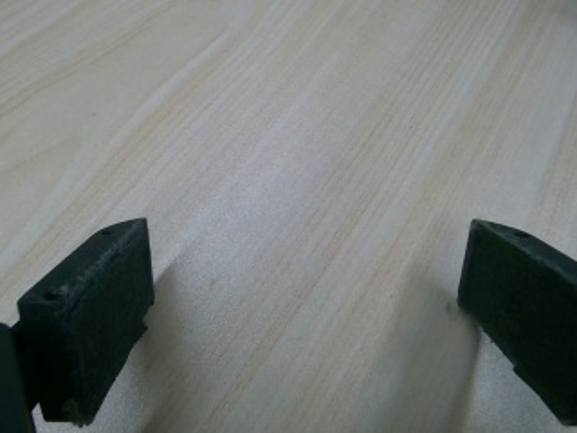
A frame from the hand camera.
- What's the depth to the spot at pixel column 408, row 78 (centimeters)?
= 14.6
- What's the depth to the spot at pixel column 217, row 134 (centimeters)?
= 12.9
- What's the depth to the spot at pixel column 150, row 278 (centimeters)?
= 8.8
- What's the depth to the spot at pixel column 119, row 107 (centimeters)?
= 13.3
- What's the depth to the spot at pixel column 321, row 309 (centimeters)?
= 10.3
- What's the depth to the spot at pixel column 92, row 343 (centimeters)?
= 6.4
